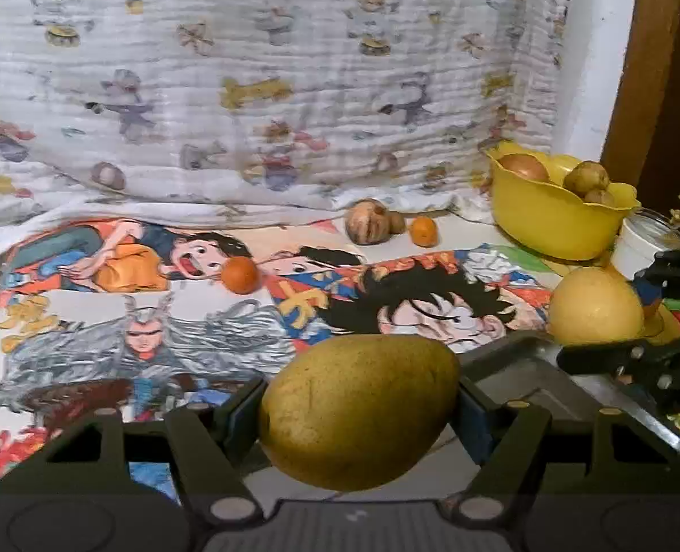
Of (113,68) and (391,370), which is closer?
(391,370)

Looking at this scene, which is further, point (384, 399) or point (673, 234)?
point (673, 234)

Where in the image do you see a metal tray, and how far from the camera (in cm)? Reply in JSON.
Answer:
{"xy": [536, 373], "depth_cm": 30.8}

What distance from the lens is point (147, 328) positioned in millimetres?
304

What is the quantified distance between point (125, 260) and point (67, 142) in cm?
13.7

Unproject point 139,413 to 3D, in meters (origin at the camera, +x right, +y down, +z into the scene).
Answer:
(-0.122, 0.082, 0.226)

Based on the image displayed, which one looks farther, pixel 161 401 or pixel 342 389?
pixel 161 401

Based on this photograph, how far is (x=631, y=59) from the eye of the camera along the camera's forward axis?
0.452 metres

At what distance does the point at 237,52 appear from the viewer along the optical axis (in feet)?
1.151

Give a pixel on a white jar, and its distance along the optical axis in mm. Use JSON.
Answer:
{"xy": [642, 244], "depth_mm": 349}

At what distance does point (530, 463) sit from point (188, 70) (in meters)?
0.395

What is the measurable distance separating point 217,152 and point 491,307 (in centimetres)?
30.5

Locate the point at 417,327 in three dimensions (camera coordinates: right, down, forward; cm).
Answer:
(6.5, 4.3, 34.9)

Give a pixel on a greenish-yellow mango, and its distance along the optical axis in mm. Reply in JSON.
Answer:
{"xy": [361, 410], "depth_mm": 116}

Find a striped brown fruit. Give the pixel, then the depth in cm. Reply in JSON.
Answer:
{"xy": [368, 222], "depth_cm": 44.5}

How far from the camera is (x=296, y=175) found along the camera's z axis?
445mm

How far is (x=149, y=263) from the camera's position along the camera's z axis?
1.208 feet

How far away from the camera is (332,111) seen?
1.391 feet

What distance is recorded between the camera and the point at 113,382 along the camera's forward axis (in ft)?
0.813

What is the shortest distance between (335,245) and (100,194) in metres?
0.257

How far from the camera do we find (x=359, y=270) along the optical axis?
0.410 m
